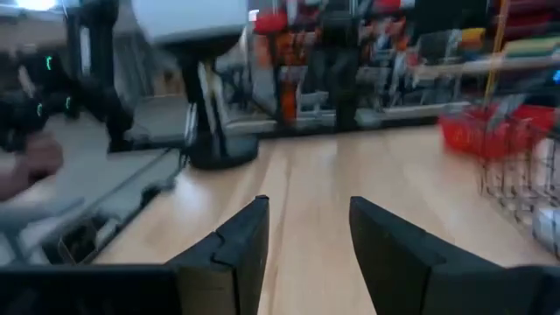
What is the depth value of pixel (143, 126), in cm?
79.1 centimetres

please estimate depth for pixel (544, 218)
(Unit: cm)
28.2 centimetres

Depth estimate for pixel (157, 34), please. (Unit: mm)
487 millimetres

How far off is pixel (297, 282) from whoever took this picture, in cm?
27.8 centimetres

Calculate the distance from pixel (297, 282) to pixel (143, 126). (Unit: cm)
68.3 centimetres

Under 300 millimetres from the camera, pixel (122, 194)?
no

